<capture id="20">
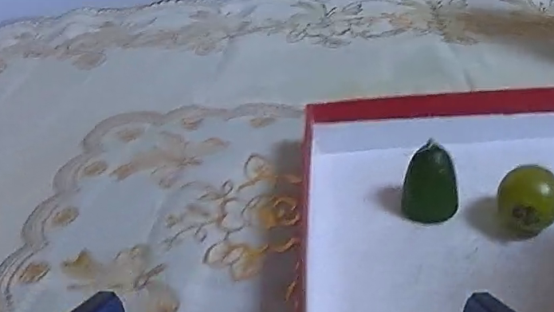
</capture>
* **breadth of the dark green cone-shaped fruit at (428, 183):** 2.8 centimeters
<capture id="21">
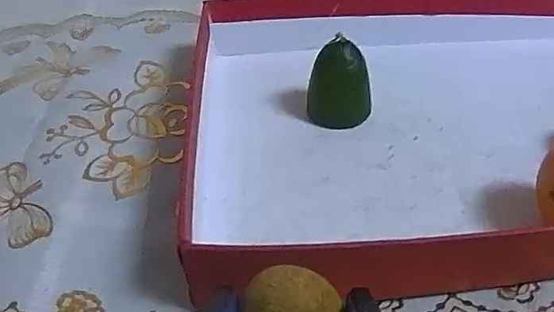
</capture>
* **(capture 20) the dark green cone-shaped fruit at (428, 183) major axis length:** 4.4 centimeters
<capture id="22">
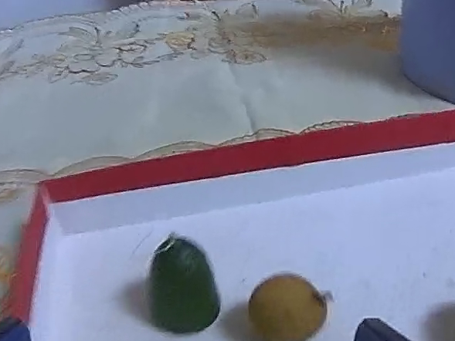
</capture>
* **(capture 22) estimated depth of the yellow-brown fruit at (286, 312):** 21.2 centimeters
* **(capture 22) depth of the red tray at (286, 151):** 29.0 centimeters
